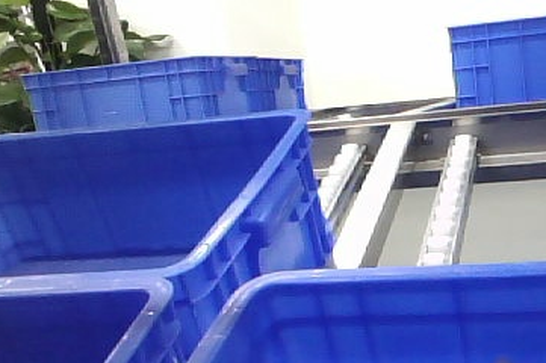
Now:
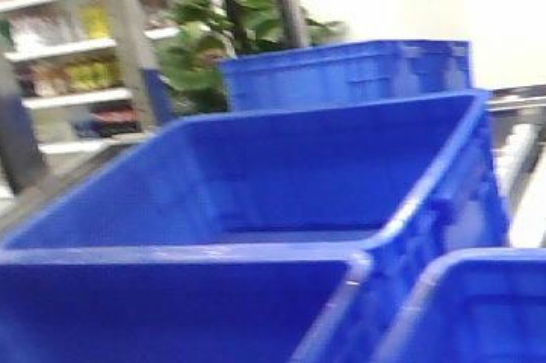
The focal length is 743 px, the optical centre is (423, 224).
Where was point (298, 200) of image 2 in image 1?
[107, 225]
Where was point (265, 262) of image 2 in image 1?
[53, 294]
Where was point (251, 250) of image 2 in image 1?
[38, 281]
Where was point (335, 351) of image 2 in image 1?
out of view
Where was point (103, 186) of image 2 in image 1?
out of view
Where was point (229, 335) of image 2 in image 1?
out of view
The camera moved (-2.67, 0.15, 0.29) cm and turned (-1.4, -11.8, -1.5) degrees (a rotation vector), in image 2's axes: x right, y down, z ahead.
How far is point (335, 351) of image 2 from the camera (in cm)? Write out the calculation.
Match in image 1: out of view, so can't triangulate
Depth ≈ 46.2 cm
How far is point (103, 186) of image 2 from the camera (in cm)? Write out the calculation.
Match in image 1: out of view, so can't triangulate
Depth ≈ 83.0 cm
